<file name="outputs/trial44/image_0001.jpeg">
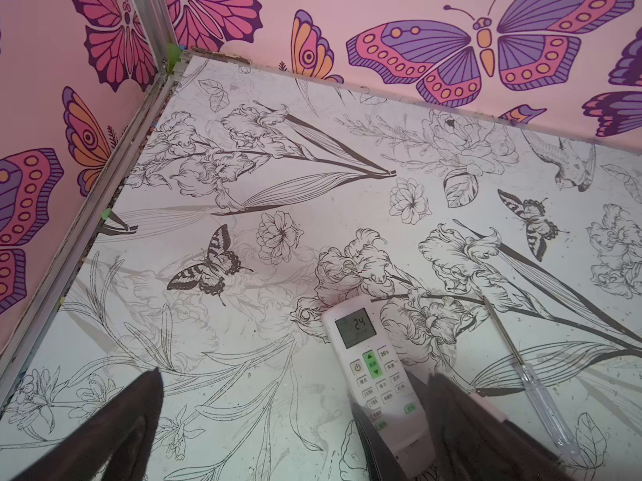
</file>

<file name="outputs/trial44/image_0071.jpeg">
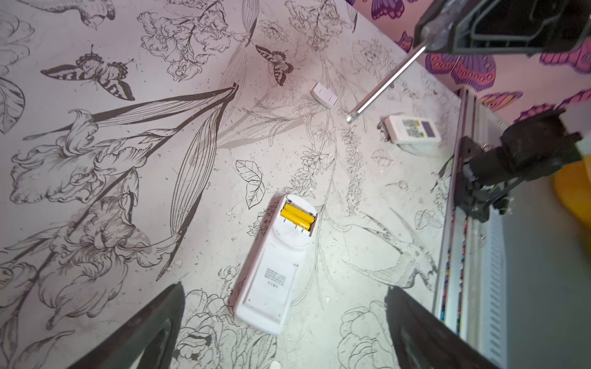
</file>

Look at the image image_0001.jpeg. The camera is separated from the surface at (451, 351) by 0.305 m.
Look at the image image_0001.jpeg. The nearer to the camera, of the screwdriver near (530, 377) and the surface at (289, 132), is the screwdriver near (530, 377).
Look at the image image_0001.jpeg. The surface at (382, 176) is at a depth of 0.376 m.
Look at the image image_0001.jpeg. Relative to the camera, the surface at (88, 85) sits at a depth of 0.308 m.
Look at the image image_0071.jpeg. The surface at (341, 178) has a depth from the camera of 0.336 m.
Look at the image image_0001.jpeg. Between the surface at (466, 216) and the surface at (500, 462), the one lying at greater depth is the surface at (466, 216).
